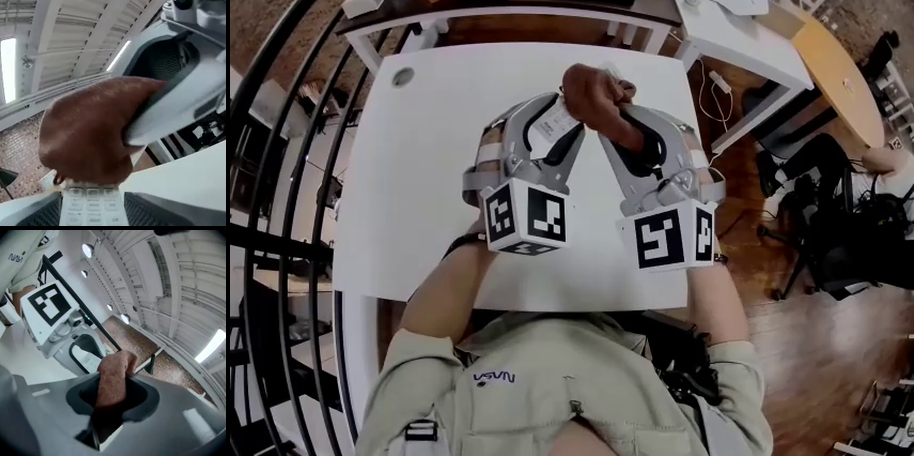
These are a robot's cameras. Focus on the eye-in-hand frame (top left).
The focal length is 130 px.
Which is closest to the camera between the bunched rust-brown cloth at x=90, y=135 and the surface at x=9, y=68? The bunched rust-brown cloth at x=90, y=135, by the look of it.
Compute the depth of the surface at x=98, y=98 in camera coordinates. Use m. Somewhere near 0.097 m.
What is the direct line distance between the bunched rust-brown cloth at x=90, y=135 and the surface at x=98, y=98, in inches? approx 1.2 in
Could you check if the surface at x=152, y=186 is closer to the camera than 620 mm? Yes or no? Yes.
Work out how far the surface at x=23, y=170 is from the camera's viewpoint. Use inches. 79.1 in, roughly.
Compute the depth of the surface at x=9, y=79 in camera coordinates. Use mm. It's about 1486 mm away.
